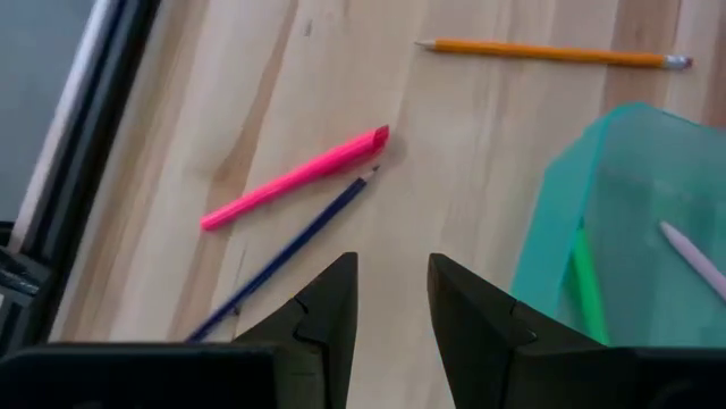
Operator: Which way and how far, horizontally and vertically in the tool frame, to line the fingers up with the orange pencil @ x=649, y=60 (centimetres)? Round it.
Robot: It's 19 cm right and 7 cm up.
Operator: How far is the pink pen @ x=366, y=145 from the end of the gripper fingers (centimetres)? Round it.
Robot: About 14 cm straight-line.
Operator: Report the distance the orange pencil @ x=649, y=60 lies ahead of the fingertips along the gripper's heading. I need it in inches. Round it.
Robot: Roughly 7 in.
